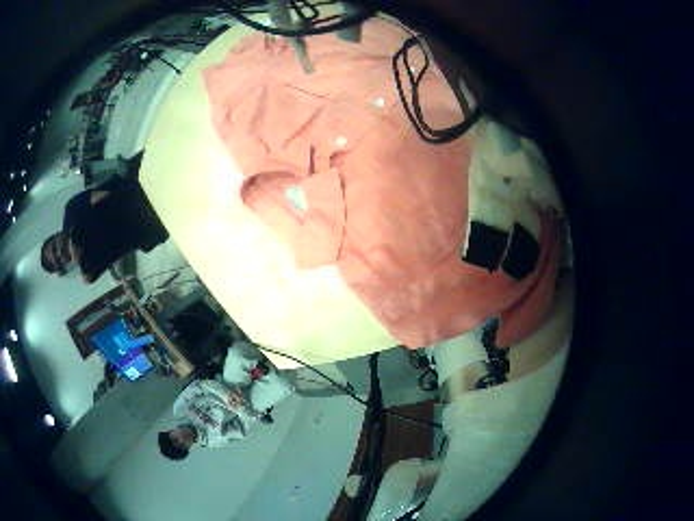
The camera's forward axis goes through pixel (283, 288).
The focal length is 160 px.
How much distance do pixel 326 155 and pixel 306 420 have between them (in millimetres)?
2101

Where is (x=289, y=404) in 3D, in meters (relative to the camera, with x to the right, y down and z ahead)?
(0.077, 1.490, 1.808)

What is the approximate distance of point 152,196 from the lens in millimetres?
348

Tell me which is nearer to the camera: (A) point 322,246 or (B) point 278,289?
(A) point 322,246

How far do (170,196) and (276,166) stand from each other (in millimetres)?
317

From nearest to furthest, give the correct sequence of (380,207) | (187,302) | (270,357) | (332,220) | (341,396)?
1. (380,207)
2. (332,220)
3. (270,357)
4. (187,302)
5. (341,396)

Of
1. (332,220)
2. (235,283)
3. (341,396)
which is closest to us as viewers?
(332,220)

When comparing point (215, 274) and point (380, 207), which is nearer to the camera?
point (380, 207)

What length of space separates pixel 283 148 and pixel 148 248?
4.221 feet

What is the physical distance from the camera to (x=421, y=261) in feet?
0.47

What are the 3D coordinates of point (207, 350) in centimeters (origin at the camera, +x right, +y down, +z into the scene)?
(-102.3, 82.7, 197.2)

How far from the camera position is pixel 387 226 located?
0.15 meters

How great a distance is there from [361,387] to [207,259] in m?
0.75

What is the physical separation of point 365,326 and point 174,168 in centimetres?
51.7

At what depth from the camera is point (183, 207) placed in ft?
1.02

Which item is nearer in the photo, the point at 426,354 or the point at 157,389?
the point at 426,354

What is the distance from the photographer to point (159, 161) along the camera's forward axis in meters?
0.28

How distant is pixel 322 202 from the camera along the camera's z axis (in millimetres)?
178

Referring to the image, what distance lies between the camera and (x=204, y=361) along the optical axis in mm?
1914

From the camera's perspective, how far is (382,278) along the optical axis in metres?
0.18

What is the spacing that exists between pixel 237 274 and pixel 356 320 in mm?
248

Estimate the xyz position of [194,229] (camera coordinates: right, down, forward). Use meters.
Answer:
(-0.204, -0.137, 0.329)

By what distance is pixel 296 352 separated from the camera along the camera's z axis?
375mm
